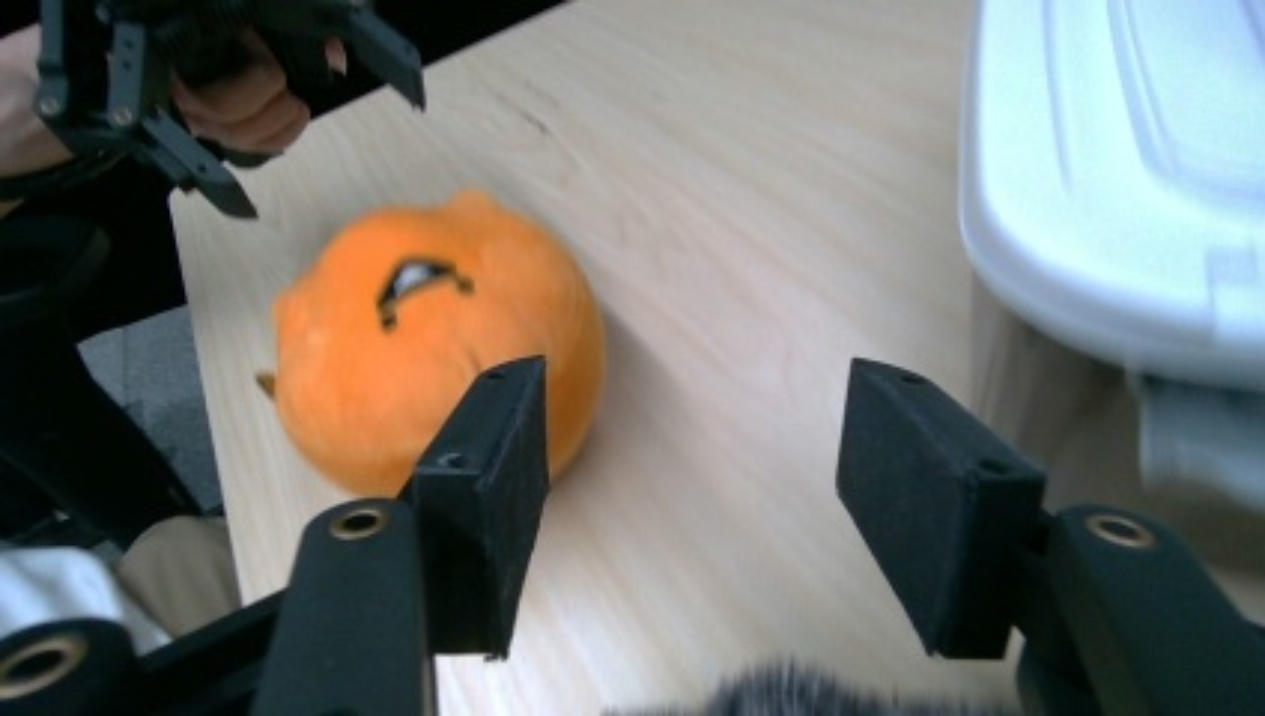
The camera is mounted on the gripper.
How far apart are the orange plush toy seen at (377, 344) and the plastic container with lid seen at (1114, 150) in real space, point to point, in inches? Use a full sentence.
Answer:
A straight line from the orange plush toy seen at (377, 344) to the plastic container with lid seen at (1114, 150) would be 7.9 inches long.
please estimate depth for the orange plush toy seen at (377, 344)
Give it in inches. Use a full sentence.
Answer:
From where the picture was taken, the orange plush toy seen at (377, 344) is about 8.0 inches away.
